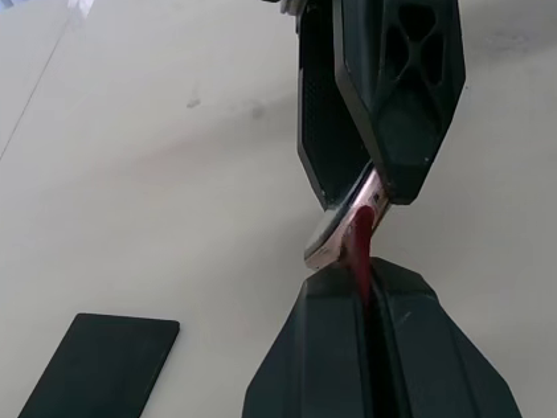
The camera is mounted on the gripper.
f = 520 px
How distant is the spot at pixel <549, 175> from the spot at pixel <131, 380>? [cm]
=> 19.0 cm
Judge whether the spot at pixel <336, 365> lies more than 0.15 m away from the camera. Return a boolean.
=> False
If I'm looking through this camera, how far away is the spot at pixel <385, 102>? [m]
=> 0.106 m
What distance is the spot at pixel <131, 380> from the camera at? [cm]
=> 20.9 cm
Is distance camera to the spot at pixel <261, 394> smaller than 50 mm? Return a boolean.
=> False
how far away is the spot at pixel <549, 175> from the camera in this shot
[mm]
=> 206 mm
